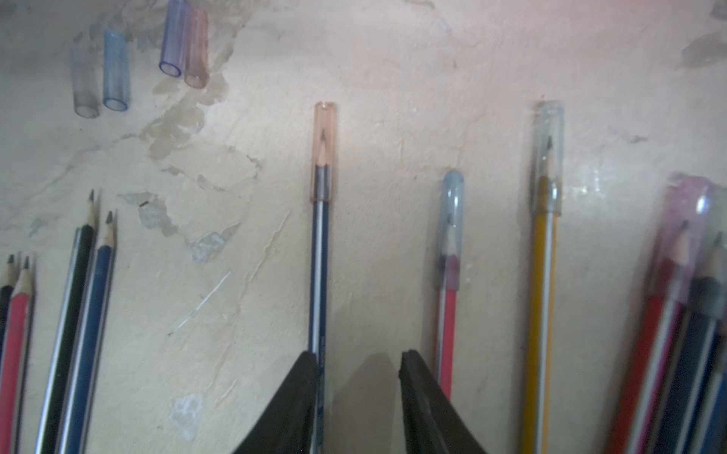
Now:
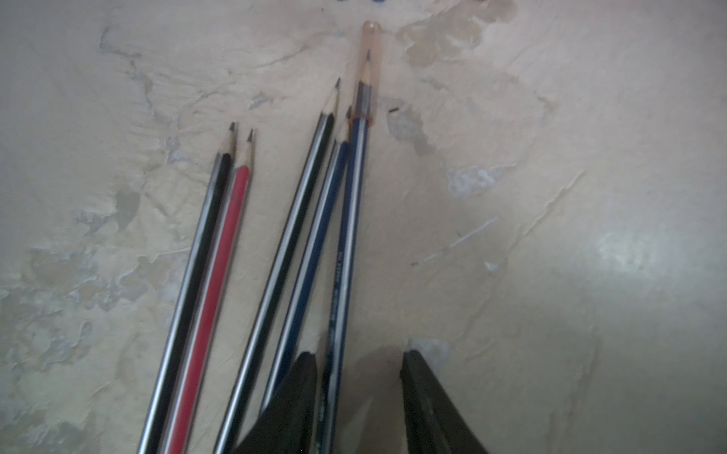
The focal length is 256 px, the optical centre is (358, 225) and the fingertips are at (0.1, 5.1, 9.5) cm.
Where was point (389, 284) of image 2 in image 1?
[153, 358]
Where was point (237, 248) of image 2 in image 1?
[28, 367]
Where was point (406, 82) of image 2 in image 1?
[151, 175]
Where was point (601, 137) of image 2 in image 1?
[299, 180]
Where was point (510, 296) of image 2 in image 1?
[245, 337]
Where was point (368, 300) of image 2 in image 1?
[138, 378]
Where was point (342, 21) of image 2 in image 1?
[97, 136]
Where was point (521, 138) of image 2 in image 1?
[241, 198]
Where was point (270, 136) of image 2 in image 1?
[48, 256]
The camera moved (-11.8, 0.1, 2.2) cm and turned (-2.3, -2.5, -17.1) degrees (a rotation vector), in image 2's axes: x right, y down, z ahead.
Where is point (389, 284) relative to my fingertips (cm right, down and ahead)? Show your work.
In image 1: (153, 358)
Lens distortion: small
Without the rotation = (153, 358) rotated by (2.3, 2.5, 17.1) degrees = (147, 280)
Shift in x = 147 − 389 = -242 px
Pixels from centre = 147 − 358 = -211 px
Depth = (focal length × move right − pixels from centre × move ahead) / shift = (256 × (-11.8) − (-211) × 2.2) / (-242) = (-3020.8 − (-464.2)) / (-242) = -2556.6 / (-242) = 10.6 cm
Right of the camera = (x − centre x) × depth / focal length = (389 − 358) × 10.6 / 256 = 1.3 cm
Down from the camera = (y − centre y) × depth / focal length = (284 − 225) × 10.6 / 256 = 2.4 cm
From the fingertips = (right, down, depth) − fingertips = (1.3, 2.4, 10.6) − (0.1, 5.1, 9.5) = (1.2, -2.7, 1.1) cm
Between the fingers? no
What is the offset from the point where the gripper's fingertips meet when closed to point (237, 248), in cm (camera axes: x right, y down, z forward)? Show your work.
In image 1: (28, 367)
Lens distortion: small
Without the rotation = (28, 367) rotated by (2.3, 2.5, 17.1) degrees = (37, 253)
Shift in x = 37 − 237 = -200 px
Pixels from centre = 37 − 358 = -321 px
Depth = (focal length × move right − pixels from centre × move ahead) / shift = (256 × (-11.8) − (-321) × 2.2) / (-200) = (-3020.8 − (-706.2)) / (-200) = -2314.6 / (-200) = 11.6 cm
Right of the camera = (x − centre x) × depth / focal length = (237 − 358) × 11.6 / 256 = -5.5 cm
Down from the camera = (y − centre y) × depth / focal length = (248 − 225) × 11.6 / 256 = 1.0 cm
From the fingertips = (right, down, depth) − fingertips = (-5.5, 1.0, 11.6) − (0.1, 5.1, 9.5) = (-5.6, -4.1, 2.1) cm
Between the fingers? no
